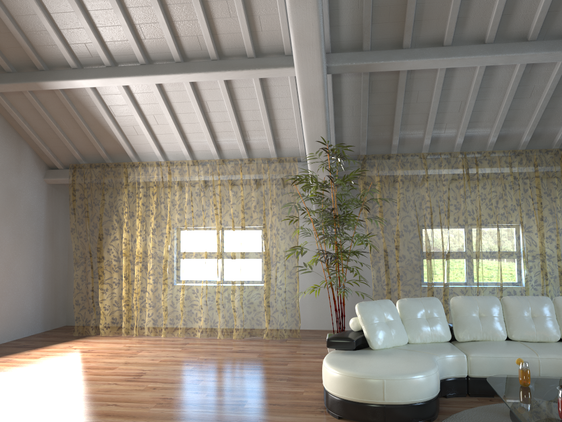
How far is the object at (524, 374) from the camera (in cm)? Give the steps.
Opposite edges: (521, 358), (526, 386)
Real size ~ 20.4 cm
Apparent size = sqrt((526 - 521)**2 + (386 - 358)**2) = 28 px
Focal length ~ 490 px
Depth = focal length * real size / apparent size = 490 * 20.4 / 28 = 357.0 cm
